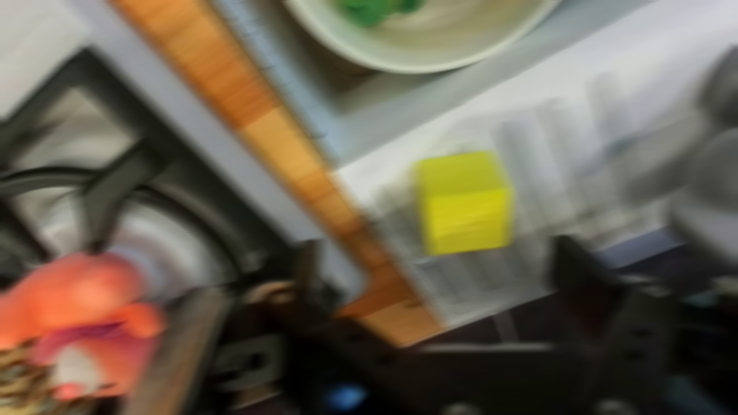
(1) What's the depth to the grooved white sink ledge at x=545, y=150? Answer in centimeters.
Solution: 17.0 cm
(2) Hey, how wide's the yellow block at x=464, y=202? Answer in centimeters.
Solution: 3.1 cm
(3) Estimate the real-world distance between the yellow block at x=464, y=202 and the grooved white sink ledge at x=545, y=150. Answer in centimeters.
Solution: 4.7 cm
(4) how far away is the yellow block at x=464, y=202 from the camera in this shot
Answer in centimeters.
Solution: 14.9 cm
